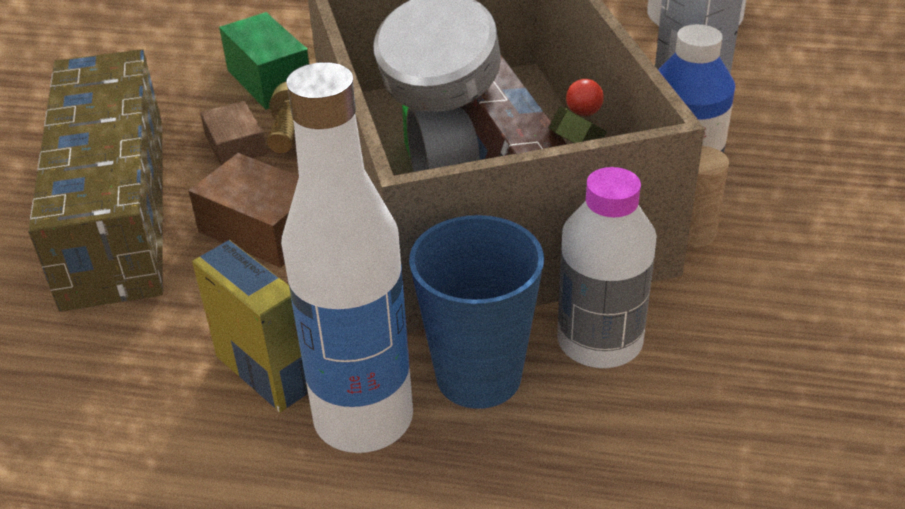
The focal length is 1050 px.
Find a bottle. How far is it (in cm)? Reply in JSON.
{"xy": [606, 272], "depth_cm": 59.9}
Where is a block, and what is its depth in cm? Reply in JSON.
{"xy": [261, 54], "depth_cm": 86.9}
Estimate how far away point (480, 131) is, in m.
0.724
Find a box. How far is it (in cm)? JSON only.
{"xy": [252, 323], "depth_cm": 59.1}
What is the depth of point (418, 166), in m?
0.789
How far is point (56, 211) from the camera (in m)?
0.671
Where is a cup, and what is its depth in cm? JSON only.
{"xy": [477, 329], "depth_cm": 57.2}
